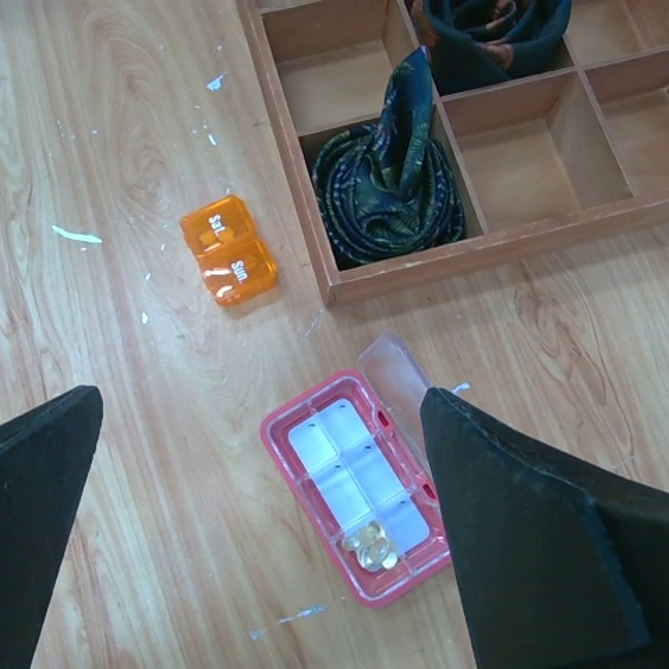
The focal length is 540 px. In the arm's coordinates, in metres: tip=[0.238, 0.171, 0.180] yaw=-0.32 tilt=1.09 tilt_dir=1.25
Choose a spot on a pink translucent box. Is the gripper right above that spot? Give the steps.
Pink translucent box: pixel (344, 445)
Going straight down, the gripper lands at: (270, 429)
Offset right in the picture ≈ 0.042 m
Offset up in the picture ≈ -0.008 m
Picture right, in the arm's axes = (cos(yaw), sin(yaw)) = (cos(-0.32), sin(-0.32)) = (0.949, -0.315)
Picture up, in the arm's axes = (-sin(yaw), cos(yaw)) = (0.315, 0.949)
Move = offset right · picture right + offset up · picture up = 0.042 · (0.949, -0.315) + (-0.008) · (0.315, 0.949) = (0.037, -0.021) m
Target = tip + move = (0.238, 0.171) + (0.037, -0.021) = (0.275, 0.150) m
Distance to move = √(0.037² + (-0.021)²) = 0.043 m
Lined up (within 0.02 m)? 0.043 ≥ 0.02, so no
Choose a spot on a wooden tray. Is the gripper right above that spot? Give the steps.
Wooden tray: pixel (604, 145)
Going straight down, the gripper lands at: (270, 429)
Offset right in the picture ≈ 0.186 m
Offset up in the picture ≈ 0.153 m
Picture right, in the arm's axes = (cos(yaw), sin(yaw)) = (cos(-0.32), sin(-0.32)) = (0.949, -0.315)
Picture up, in the arm's axes = (-sin(yaw), cos(yaw)) = (0.315, 0.949)
Move = offset right · picture right + offset up · picture up = 0.186 · (0.949, -0.315) + 0.153 · (0.315, 0.949) = (0.225, 0.087) m
Target = tip + move = (0.238, 0.171) + (0.225, 0.087) = (0.463, 0.258) m
Distance to move = √(0.225² + 0.087²) = 0.241 m
Lined up (within 0.02 m)? 0.241 ≥ 0.02, so no
